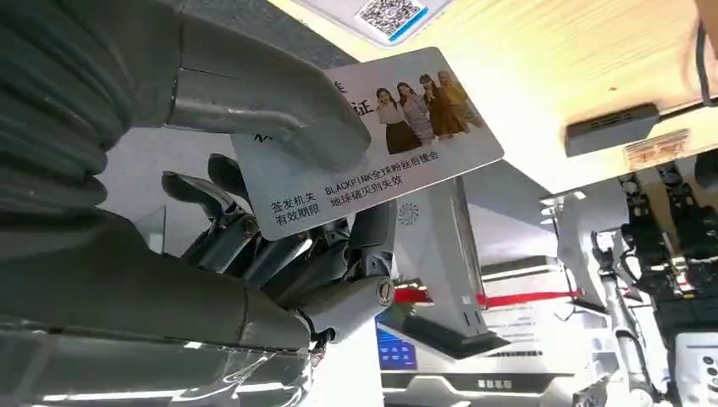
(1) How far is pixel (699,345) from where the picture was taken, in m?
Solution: about 1.422 metres
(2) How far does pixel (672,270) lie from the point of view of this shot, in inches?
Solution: about 62.1 inches
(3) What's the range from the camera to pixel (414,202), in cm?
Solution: about 142.6 centimetres
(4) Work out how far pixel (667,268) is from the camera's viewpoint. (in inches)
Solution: about 62.5 inches
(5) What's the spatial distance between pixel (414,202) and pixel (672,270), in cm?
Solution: about 119.7 centimetres
